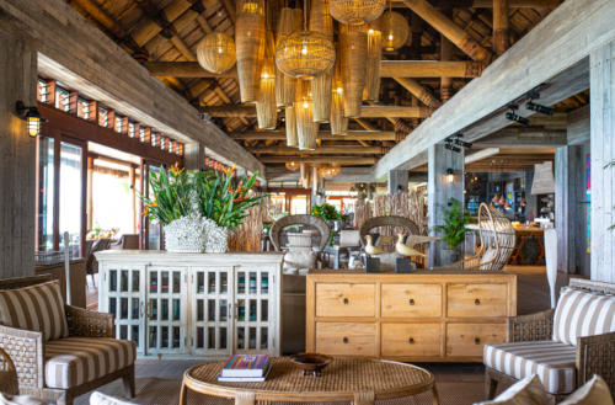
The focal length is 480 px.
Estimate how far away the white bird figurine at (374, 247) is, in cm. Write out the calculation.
Endpoints: (370, 234), (370, 255)
Actual size ≈ 18.7 cm
Apparent size = 255 − 234 = 21 px
Distance = focal length × actual size ÷ apparent size = 480 × 18.7 ÷ 21 = 427.4 cm
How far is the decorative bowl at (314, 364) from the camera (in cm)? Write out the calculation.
Endpoints: (290, 357), (332, 359)
Actual size ≈ 21.4 cm
Apparent size = √((332 − 290)² + (359 − 357)²) = 42 px
Distance = focal length × actual size ÷ apparent size = 480 × 21.4 ÷ 42 = 244.6 cm
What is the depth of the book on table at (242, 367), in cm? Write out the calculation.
Endpoints: (222, 367), (268, 367)
Actual size ≈ 23.2 cm
Apparent size = 268 − 222 = 46 px
Distance = focal length × actual size ÷ apparent size = 480 × 23.2 ÷ 46 = 242.1 cm
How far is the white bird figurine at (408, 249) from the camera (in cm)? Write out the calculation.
Endpoints: (397, 234), (421, 257)
Actual size ≈ 29.5 cm
Apparent size = √((421 − 397)² + (257 − 234)²) = 33 px
Distance = focal length × actual size ÷ apparent size = 480 × 29.5 ÷ 33 = 429.1 cm
